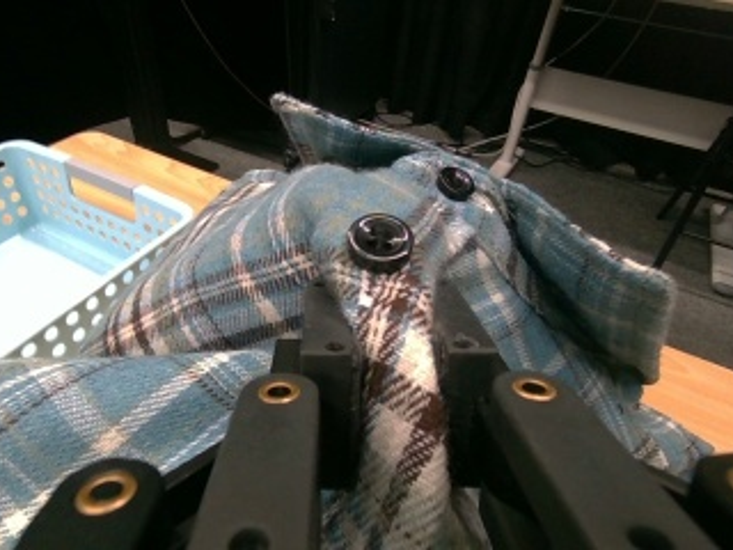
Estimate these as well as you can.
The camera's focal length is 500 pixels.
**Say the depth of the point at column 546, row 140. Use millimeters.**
2119 mm

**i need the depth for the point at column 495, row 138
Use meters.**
2.09 m

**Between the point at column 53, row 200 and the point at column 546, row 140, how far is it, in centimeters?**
204 cm

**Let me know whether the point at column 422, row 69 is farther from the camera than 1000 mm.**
yes

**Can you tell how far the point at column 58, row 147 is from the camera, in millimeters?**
572 mm

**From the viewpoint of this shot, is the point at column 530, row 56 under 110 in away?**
yes

